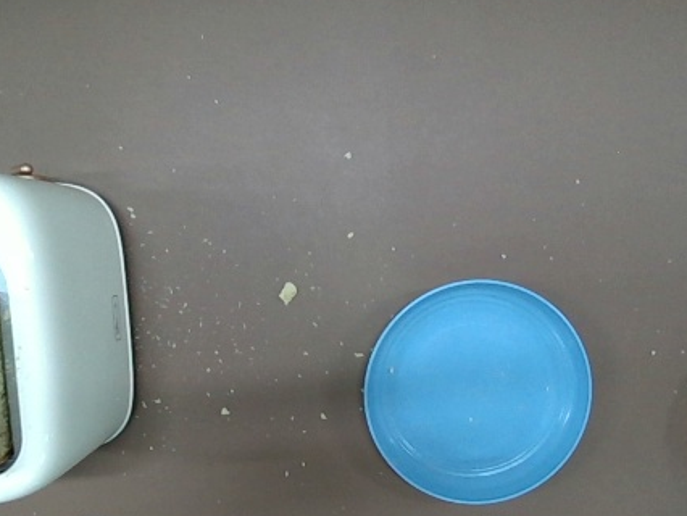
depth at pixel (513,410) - 55.4 centimetres.
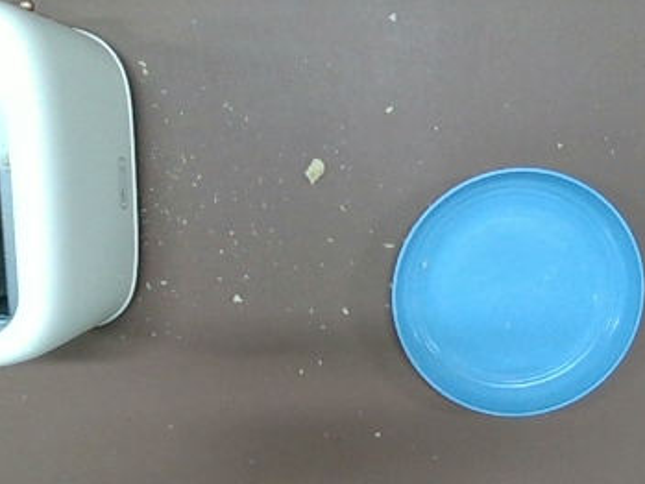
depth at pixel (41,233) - 43.0 centimetres.
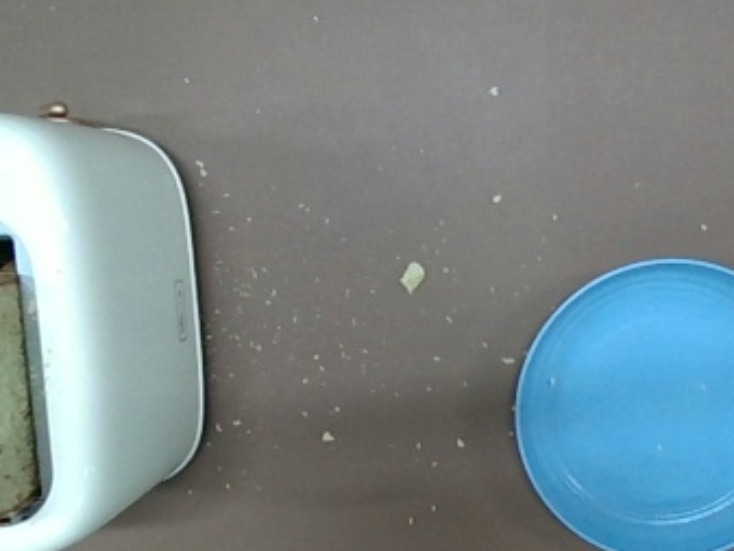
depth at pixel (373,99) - 55.4 centimetres.
